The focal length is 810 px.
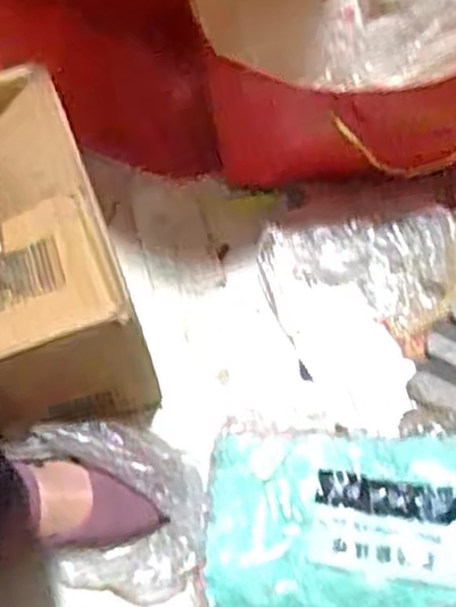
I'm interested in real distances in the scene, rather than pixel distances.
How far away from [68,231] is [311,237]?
0.826ft

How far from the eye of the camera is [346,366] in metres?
0.699

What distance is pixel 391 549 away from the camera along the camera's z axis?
1.989 ft

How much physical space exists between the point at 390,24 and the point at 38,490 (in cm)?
46.9

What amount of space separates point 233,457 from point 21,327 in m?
0.214

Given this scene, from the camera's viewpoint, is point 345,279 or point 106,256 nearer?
point 106,256

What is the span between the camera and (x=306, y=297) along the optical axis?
0.723m

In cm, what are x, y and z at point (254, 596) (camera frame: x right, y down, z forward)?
(1.9, 21.4, 61.3)

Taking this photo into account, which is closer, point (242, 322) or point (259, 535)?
point (259, 535)

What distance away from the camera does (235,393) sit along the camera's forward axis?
0.707 m

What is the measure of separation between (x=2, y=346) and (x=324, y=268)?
311 mm

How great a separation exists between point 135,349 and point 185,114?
28.5 cm

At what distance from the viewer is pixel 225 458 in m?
0.651

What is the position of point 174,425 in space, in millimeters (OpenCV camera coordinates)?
(-46, 103, 701)

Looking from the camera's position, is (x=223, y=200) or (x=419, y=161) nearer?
(x=419, y=161)

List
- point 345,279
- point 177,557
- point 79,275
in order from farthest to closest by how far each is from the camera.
point 345,279
point 177,557
point 79,275

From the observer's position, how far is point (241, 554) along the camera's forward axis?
62.0 cm

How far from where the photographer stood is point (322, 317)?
0.716m

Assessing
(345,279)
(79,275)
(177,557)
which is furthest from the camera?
(345,279)

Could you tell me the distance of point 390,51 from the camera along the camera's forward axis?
2.182ft

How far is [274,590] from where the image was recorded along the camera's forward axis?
611 millimetres

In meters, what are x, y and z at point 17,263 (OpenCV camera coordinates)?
(-0.144, -0.028, 0.550)

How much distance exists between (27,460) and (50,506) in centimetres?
3.8
